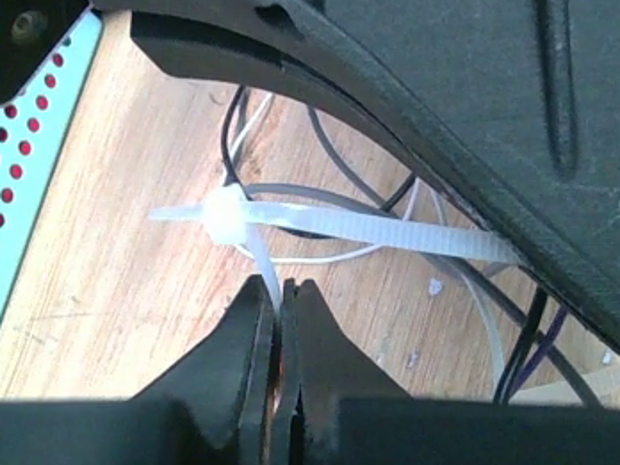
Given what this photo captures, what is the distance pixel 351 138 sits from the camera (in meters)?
0.26

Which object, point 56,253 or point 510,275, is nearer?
point 510,275

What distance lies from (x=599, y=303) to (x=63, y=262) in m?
0.31

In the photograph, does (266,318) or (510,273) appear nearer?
(266,318)

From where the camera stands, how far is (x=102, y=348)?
0.30 m

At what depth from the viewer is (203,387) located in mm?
86

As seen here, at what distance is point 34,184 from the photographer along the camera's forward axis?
0.39 m

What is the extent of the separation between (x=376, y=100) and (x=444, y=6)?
16 millimetres

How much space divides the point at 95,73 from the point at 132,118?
0.07m

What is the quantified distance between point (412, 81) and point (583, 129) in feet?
0.08

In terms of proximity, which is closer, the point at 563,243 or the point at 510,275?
the point at 563,243

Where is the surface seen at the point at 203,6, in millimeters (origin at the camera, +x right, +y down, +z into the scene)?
(-17, -35, 107)

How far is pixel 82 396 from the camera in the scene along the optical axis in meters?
0.30

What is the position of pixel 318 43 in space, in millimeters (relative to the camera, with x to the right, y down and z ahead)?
(1, -27, 98)

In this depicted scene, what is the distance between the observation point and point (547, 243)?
0.09 meters

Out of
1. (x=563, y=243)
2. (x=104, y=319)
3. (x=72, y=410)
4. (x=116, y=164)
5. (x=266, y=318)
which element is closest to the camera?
(x=72, y=410)

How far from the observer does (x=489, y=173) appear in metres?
0.09

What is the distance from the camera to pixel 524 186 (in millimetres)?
93

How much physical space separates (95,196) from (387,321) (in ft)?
0.67

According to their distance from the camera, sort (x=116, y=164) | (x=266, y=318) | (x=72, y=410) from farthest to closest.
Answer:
(x=116, y=164) > (x=266, y=318) > (x=72, y=410)

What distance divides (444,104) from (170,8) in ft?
0.16

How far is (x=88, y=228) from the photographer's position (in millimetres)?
352

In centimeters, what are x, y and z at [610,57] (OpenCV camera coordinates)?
(3.9, -2.3, 9.1)
